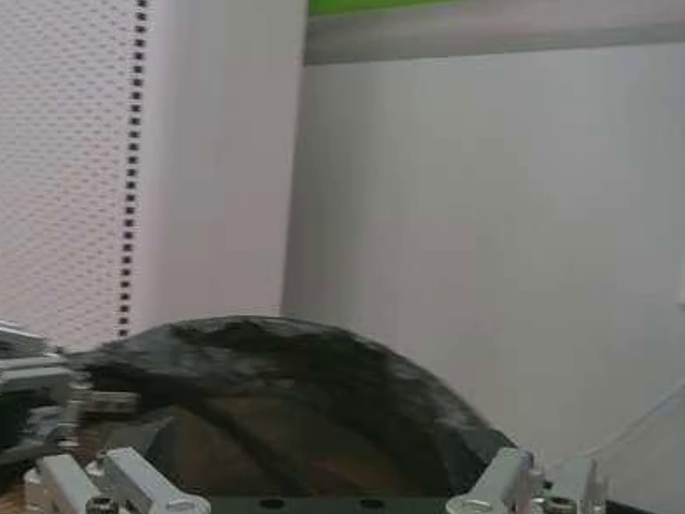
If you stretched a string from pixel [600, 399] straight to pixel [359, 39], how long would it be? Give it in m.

approximately 0.695 metres

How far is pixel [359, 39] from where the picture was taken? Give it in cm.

approximately 119.2 centimetres

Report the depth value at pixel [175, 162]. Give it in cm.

approximately 76.1 centimetres

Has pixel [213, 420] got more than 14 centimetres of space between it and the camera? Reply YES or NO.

YES

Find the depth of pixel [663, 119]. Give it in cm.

approximately 95.8 centimetres

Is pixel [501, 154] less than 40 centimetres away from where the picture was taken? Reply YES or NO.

NO

